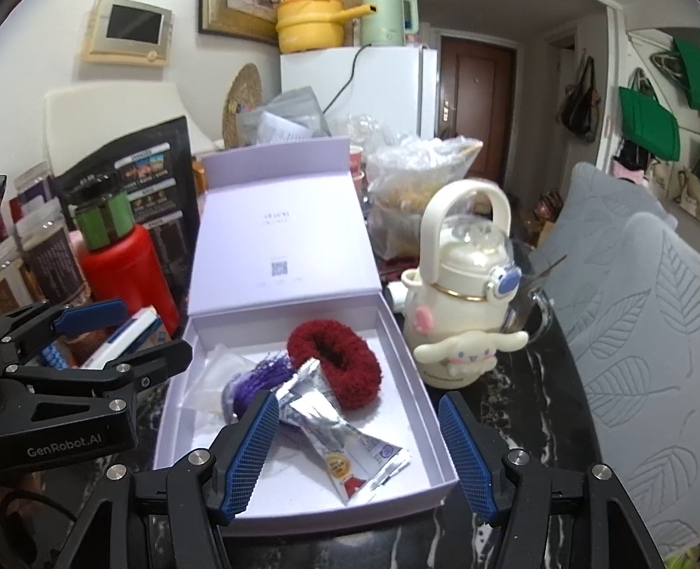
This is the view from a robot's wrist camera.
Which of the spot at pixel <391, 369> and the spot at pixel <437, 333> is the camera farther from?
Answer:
The spot at pixel <391, 369>
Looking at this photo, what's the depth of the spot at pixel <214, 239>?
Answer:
Approx. 36.9 cm
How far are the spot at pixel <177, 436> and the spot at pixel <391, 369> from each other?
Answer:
Approx. 22.2 cm
